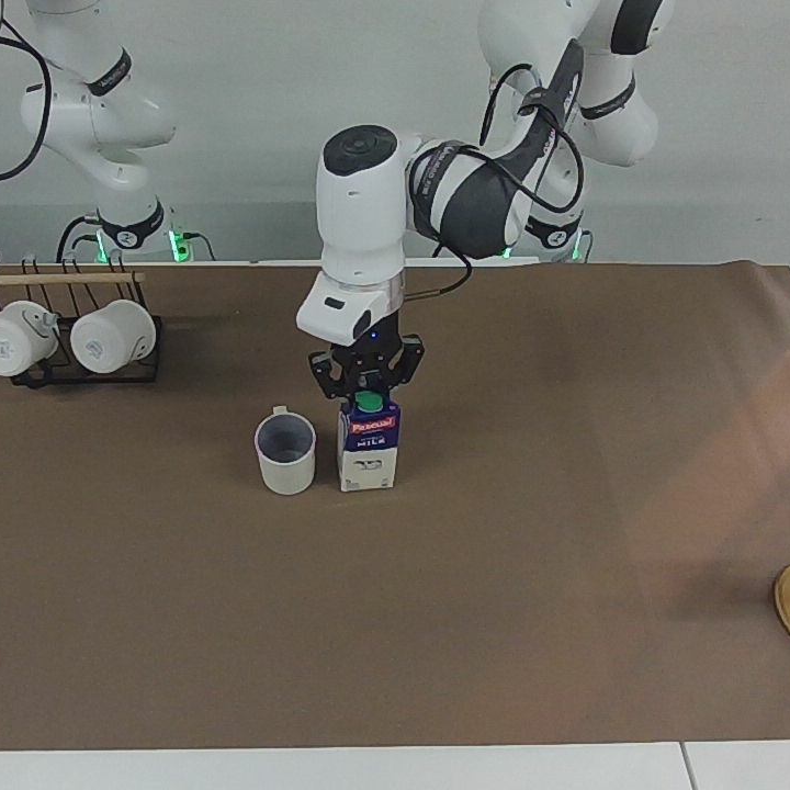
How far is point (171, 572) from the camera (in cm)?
90.0
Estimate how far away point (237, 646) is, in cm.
84.6
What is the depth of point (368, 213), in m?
0.62
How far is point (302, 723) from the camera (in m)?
0.80
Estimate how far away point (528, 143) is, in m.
0.65
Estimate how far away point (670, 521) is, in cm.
95.6
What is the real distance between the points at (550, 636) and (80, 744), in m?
0.58
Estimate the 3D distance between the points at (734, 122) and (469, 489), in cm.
140.8
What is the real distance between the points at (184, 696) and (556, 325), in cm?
82.1
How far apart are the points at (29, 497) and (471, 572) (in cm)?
63.1
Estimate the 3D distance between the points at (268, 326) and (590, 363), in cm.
54.7
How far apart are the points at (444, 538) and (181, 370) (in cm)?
50.0
